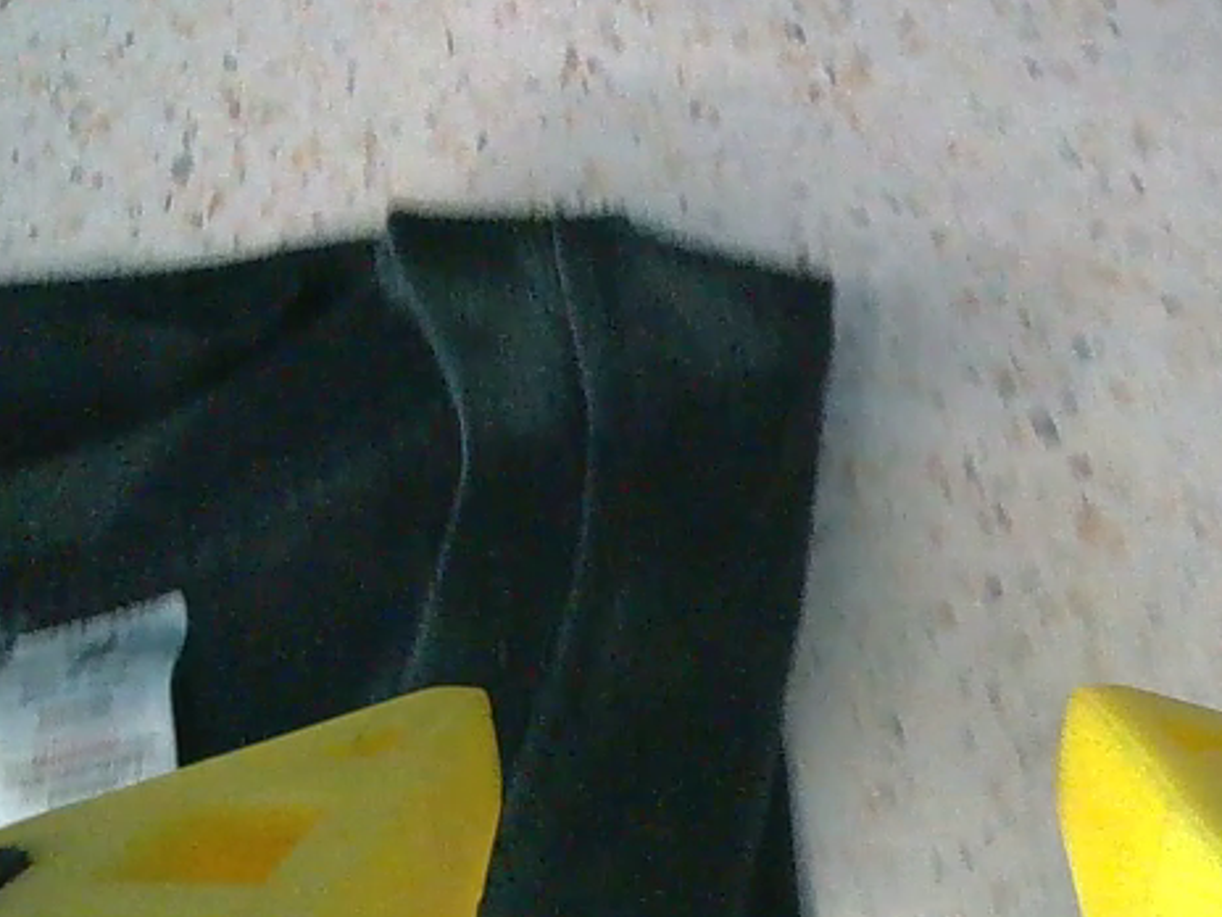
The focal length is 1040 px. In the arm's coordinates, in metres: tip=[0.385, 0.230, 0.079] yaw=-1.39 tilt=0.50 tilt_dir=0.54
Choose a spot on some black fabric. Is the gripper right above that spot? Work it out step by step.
Black fabric: at (496, 451)
Going straight down, the gripper lands at: (857, 583)
Gap right in the image ≈ -0.045 m
Gap up in the image ≈ 0.023 m
Image right, in the arm's axes = (cos(yaw), sin(yaw)) = (cos(-1.39), sin(-1.39)) = (0.180, -0.984)
Image up, in the arm's axes = (-sin(yaw), cos(yaw)) = (0.984, 0.180)
Move = gap right × image right + gap up × image up = -0.045 × (0.180, -0.984) + 0.023 × (0.984, 0.180) = (0.015, 0.048) m
Target = tip + move = (0.385, 0.230) + (0.015, 0.048) = (0.400, 0.278) m
Distance to move = √(0.015² + 0.048²) = 0.050 m
Lined up (within 0.02 m)? 0.050 ≥ 0.02, so no
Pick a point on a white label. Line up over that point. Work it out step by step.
White label: at (75, 725)
Going straight down, the gripper lands at: (857, 583)
Gap right in the image ≈ -0.110 m
Gap up in the image ≈ -0.017 m
Image right, in the arm's axes = (cos(yaw), sin(yaw)) = (cos(-1.39), sin(-1.39)) = (0.180, -0.984)
Image up, in the arm's axes = (-sin(yaw), cos(yaw)) = (0.984, 0.180)
Move = gap right × image right + gap up × image up = -0.110 × (0.180, -0.984) + (-0.017) × (0.984, 0.180) = (-0.037, 0.105) m
Target = tip + move = (0.385, 0.230) + (-0.037, 0.105) = (0.348, 0.335) m
Distance to move = √((-0.037)² + 0.105²) = 0.111 m
Lined up before moving (within 0.02 m)? 0.111 ≥ 0.02, so no
